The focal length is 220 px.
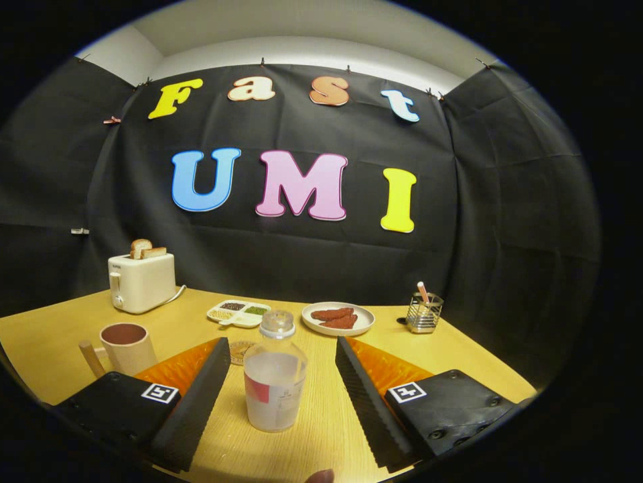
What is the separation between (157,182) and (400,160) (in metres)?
1.088

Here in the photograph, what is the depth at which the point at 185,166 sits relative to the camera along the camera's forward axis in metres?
0.773

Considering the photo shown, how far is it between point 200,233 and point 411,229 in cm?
85.5

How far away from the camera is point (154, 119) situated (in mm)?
748

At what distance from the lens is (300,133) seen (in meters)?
0.815

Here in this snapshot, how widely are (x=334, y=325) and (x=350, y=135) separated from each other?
2.714ft

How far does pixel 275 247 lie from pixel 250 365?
0.672 metres

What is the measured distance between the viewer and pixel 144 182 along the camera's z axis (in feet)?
2.473

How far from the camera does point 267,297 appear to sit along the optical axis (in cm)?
80.6

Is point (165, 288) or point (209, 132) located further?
point (209, 132)

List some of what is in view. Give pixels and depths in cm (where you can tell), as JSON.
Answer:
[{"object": "pinkish cup", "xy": [128, 347], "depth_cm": 14.7}, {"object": "plate", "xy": [314, 316]}, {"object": "wire utensil holder", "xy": [424, 312]}, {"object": "small divided dish", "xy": [238, 313], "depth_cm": 46.7}, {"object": "wooden table", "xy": [54, 335]}, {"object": "round patterned coaster", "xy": [240, 351]}]

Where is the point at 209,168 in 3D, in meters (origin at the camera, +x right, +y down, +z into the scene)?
(-0.454, -0.360, 0.783)

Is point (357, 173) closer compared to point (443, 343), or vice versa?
point (443, 343)

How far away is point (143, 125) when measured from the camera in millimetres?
742

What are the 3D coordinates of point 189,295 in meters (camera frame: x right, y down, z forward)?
(-0.442, 0.210, 0.625)

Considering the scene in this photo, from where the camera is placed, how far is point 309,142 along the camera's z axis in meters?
0.818

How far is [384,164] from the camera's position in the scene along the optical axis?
0.842 m

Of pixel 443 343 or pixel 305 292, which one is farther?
pixel 305 292
